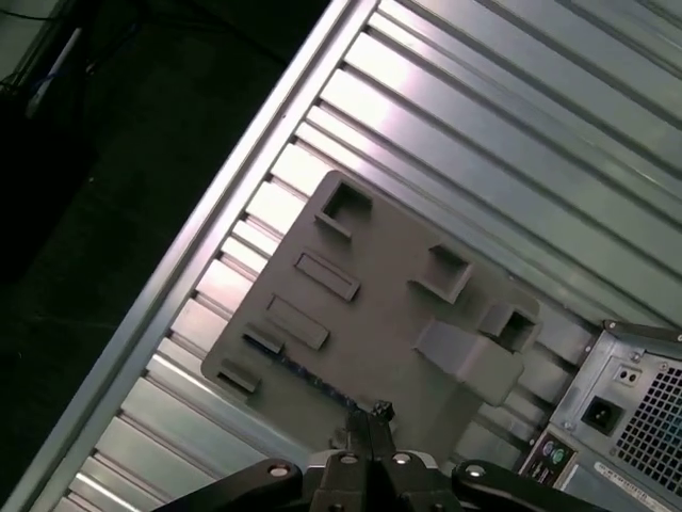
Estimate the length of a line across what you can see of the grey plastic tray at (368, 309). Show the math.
True span ≈ 21.6 cm
Edge pixels: (266, 267), (478, 406)
Span in the image = √((478 - 266)² + (406 - 267)²) = 254 px
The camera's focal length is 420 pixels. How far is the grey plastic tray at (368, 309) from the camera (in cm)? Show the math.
Distance = focal length × true span / span in the image = 420 × 21.6 / 254 = 35.7 cm
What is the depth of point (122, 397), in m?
0.359
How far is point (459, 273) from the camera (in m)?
0.330
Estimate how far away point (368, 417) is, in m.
0.159
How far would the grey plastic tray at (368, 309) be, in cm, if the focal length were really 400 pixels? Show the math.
Distance = focal length × true span / span in the image = 400 × 21.6 / 254 = 34.0 cm
